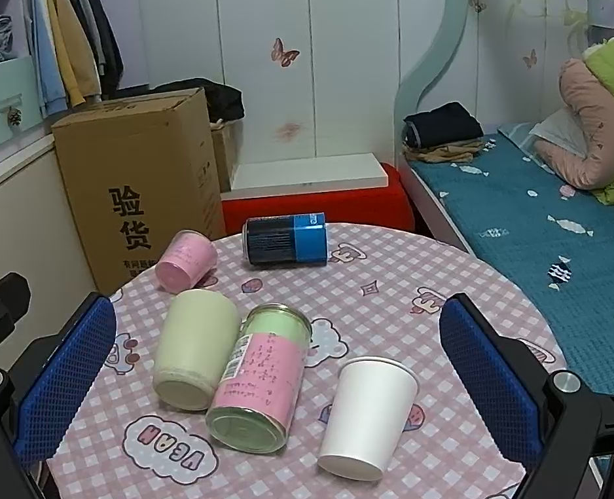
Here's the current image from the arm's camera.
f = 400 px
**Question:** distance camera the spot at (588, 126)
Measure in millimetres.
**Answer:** 1216

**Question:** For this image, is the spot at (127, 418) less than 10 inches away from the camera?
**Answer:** No.

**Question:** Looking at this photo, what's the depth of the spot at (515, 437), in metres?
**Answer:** 0.073

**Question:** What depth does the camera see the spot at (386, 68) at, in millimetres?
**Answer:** 1660

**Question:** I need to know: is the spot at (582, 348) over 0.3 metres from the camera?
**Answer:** Yes.

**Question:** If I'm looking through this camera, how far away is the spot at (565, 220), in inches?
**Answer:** 44.3

